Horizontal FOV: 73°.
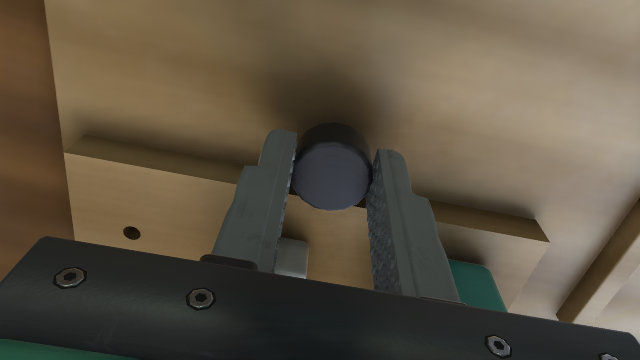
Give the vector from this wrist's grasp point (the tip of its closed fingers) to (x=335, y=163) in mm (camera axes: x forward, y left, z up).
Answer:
(-13, -1, -1)

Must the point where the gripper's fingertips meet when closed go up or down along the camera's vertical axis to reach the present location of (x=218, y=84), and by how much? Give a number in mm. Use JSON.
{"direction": "up", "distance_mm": 30}

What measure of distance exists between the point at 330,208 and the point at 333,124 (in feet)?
0.10

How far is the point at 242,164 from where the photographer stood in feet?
0.61

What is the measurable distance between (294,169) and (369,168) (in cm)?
2.6

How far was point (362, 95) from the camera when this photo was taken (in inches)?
6.63

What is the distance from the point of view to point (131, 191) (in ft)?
0.58

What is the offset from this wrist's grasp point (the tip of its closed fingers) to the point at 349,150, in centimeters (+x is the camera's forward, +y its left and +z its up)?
(-1.5, -0.5, 0.4)

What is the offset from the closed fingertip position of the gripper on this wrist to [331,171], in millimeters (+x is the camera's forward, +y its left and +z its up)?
(-11, 1, -4)

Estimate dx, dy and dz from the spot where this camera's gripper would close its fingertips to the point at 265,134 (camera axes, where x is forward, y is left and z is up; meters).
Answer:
(0.014, 0.027, 0.012)

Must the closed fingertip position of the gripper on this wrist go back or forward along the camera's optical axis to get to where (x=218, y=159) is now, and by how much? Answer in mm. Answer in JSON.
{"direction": "forward", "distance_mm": 21}

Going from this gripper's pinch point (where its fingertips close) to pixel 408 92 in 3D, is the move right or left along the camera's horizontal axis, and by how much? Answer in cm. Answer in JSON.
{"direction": "right", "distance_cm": 2.9}

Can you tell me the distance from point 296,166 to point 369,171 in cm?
2.6

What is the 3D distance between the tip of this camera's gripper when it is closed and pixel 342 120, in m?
0.02

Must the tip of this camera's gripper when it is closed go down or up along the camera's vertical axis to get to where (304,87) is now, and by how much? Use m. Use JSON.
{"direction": "up", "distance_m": 0.029}

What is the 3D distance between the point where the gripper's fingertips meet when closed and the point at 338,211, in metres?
0.02

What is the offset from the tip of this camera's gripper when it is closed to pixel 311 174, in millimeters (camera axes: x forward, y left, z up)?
(-10, 8, -5)

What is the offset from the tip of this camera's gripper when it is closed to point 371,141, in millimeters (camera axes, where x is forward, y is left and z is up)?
(14, -16, 9)

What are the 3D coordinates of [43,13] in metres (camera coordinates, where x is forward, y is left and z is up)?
(0.164, 0.104, 0.063)

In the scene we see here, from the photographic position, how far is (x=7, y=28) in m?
0.17
